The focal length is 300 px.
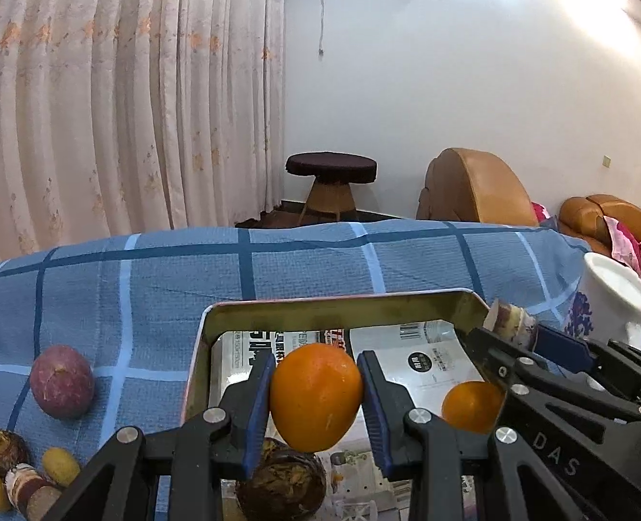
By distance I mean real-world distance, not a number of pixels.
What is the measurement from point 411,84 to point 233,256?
2322 millimetres

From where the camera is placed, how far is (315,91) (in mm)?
2146

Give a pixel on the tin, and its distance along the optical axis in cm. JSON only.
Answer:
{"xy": [202, 336], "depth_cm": 15.9}

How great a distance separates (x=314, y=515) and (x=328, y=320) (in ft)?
0.434

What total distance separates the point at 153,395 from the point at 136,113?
122.1 centimetres

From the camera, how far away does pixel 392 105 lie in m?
2.066

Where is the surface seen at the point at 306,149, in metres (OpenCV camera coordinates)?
(-0.116, -0.945, 2.398)

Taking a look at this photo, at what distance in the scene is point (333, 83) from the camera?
2.086m

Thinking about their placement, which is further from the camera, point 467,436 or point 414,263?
point 414,263

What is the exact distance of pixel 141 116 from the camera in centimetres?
95.1

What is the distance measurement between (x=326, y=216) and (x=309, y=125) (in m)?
0.871

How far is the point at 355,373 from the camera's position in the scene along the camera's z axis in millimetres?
97

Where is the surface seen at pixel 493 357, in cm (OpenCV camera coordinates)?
(8.4, 4.5, 11.9)

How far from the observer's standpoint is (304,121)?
228.8 centimetres

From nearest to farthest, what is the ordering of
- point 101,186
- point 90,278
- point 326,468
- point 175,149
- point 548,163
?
1. point 326,468
2. point 90,278
3. point 101,186
4. point 175,149
5. point 548,163

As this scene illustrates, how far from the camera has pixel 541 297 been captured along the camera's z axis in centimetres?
26.2

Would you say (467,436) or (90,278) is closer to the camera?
(467,436)

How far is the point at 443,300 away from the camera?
0.715 ft
